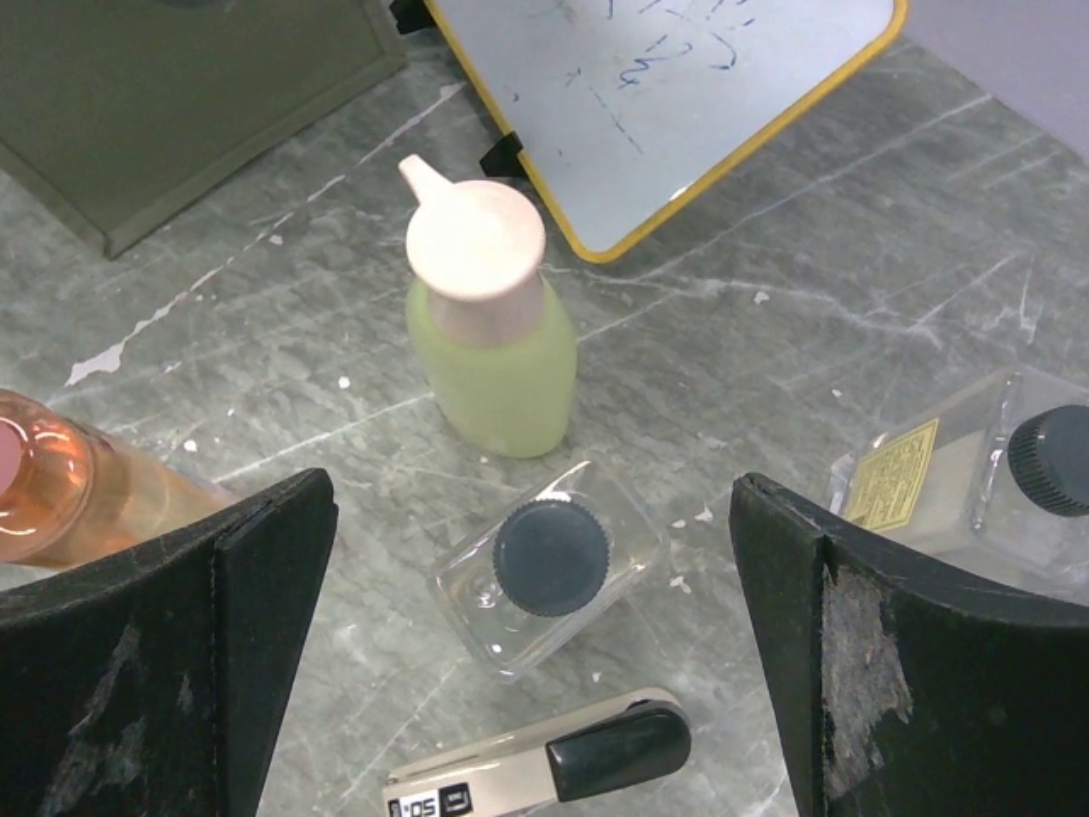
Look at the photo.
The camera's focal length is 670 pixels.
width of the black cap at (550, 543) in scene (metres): 0.03
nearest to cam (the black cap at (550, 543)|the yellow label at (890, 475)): black cap
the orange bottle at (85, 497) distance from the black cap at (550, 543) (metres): 0.16
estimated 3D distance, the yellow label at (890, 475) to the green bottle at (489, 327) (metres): 0.20
